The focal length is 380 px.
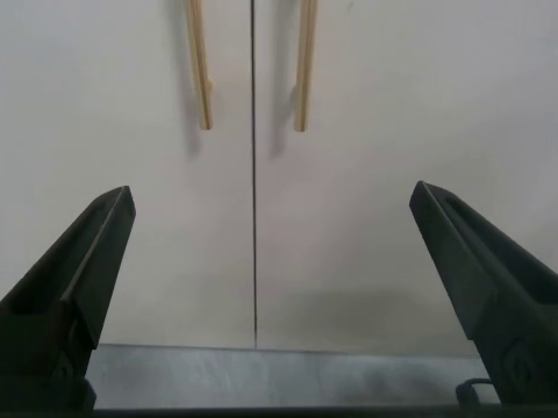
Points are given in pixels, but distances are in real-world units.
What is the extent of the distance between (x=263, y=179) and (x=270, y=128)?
5.9 centimetres

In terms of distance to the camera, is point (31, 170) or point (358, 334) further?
point (358, 334)

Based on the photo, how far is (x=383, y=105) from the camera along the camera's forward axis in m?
0.33

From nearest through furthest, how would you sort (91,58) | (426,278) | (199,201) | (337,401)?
(91,58), (199,201), (426,278), (337,401)

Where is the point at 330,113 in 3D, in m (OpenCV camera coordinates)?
(0.043, -0.081, 0.327)

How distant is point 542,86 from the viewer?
0.32 meters

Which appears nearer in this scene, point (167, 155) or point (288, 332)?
point (167, 155)

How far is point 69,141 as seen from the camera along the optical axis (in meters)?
0.33

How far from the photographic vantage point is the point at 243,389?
72.5 centimetres

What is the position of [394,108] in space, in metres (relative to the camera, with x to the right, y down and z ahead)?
(0.096, -0.084, 0.327)

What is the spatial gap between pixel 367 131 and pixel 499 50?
11.0 centimetres

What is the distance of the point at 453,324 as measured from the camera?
1.993 ft

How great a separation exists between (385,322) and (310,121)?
0.39 metres

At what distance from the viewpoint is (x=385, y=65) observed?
300 millimetres

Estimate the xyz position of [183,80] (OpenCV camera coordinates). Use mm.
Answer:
(-77, -102, 298)

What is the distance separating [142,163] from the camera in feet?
1.16

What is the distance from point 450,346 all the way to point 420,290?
0.21 m

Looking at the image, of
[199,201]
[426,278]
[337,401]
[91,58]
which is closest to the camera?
[91,58]

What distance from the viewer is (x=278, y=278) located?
1.632ft

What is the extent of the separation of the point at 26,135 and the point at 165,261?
211 mm

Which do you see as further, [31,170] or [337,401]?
[337,401]

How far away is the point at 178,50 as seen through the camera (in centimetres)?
28.1

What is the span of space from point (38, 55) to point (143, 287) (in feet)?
1.04
